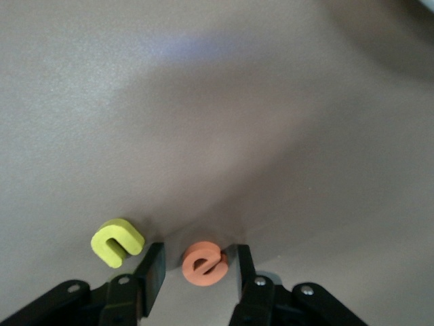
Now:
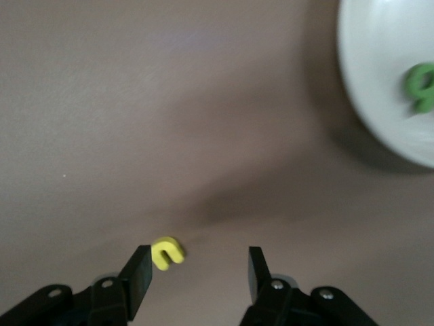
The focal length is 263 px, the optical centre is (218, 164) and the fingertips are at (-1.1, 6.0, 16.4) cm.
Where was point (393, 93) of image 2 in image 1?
out of view
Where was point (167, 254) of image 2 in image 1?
[119, 243]
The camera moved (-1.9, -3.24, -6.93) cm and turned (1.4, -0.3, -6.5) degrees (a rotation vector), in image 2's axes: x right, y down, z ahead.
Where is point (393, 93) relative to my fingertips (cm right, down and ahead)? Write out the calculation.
In image 1: out of view, so can't triangulate
Depth ≈ 18.4 cm
Right of the camera ≈ 12.4 cm
Down from the camera ≈ -5.0 cm
Offset = (right, down, depth) - fingertips = (12.4, -5.0, 18.4) - (-1.1, 6.0, 16.4) = (13.5, -11.0, 2.0) cm
Between the fingers? no
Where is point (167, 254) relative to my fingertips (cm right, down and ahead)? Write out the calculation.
In image 1: (119, 243)
Lens distortion: small
Without the rotation = (119, 243) rotated by (-1.4, 0.3, 6.5) degrees = (111, 238)
Shift in x = 111 - 167 = -56 px
Pixels from centre = 111 - 218 = -107 px
Depth = (focal length * move right - pixels from centre * move ahead) / shift = (263 * (-1.9) - (-107) * (-6.93)) / (-56) = (-499.7 - 741.51) / (-56) = -1241.21 / (-56) = 22.2 cm
Right of the camera = (x - centre x) * depth / focal length = (167 - 218) * 22.2 / 263 = -4.3 cm
Down from the camera = (y - centre y) * depth / focal length = (254 - 164) * 22.2 / 263 = 7.6 cm
Offset = (right, down, depth) - fingertips = (-4.3, 7.6, 22.2) - (-1.1, 6.0, 16.4) = (-3.2, 1.6, 5.8) cm
Between the fingers? no
